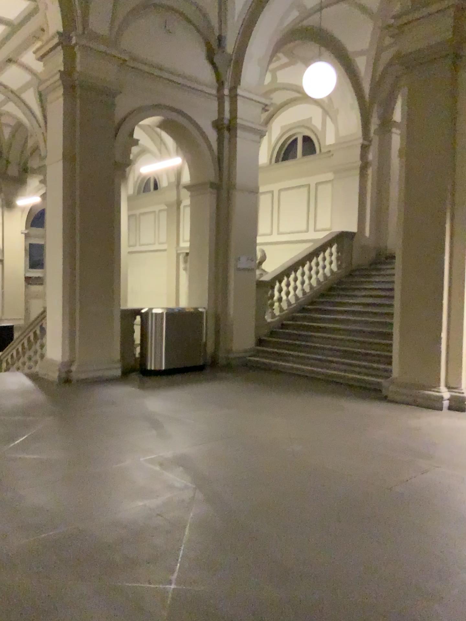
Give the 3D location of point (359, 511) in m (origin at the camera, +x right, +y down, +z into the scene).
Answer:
(0.78, 1.28, 3.18)

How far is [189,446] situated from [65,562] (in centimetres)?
189

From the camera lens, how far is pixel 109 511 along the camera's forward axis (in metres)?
3.11

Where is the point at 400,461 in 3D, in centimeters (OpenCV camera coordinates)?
(133, 124, 410)

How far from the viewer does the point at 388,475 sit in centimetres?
379

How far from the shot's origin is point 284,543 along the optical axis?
9.06 feet

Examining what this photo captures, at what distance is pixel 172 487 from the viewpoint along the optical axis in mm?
3490

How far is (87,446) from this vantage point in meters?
4.31

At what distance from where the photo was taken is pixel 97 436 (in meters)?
4.57

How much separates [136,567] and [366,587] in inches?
43.1

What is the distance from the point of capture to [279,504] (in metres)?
3.26

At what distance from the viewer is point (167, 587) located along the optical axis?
93.0 inches

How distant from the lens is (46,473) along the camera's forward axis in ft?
12.2

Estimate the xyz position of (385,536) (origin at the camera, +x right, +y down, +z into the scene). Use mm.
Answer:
(854, 1290, 2875)
